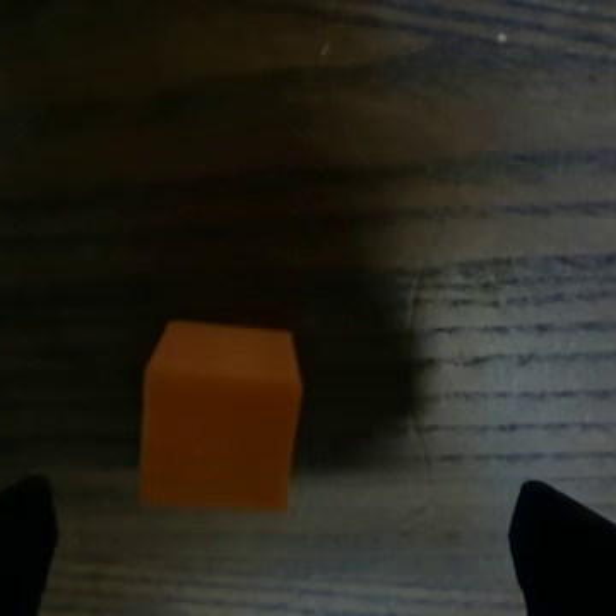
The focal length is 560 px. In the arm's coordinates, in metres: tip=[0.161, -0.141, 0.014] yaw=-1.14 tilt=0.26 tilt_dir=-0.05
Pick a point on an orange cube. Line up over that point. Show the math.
Orange cube: at (223, 416)
Spot straight below the gripper: (276, 514)
Offset right in the picture ≈ -0.009 m
Offset up in the picture ≈ 0.019 m
Picture right, in the arm's axes = (cos(yaw), sin(yaw)) = (cos(-1.14), sin(-1.14)) = (0.418, -0.909)
Picture up, in the arm's axes = (-sin(yaw), cos(yaw)) = (0.909, 0.418)
Move = offset right × picture right + offset up × picture up = -0.009 × (0.418, -0.909) + 0.019 × (0.909, 0.418) = (0.014, 0.016) m
Goal = tip + move = (0.161, -0.141) + (0.014, 0.016) = (0.175, -0.125) m
Length of the move = √(0.014² + 0.016²) = 0.021 m
Lined up before the move (within 0.02 m)? 0.021 ≥ 0.02, so no
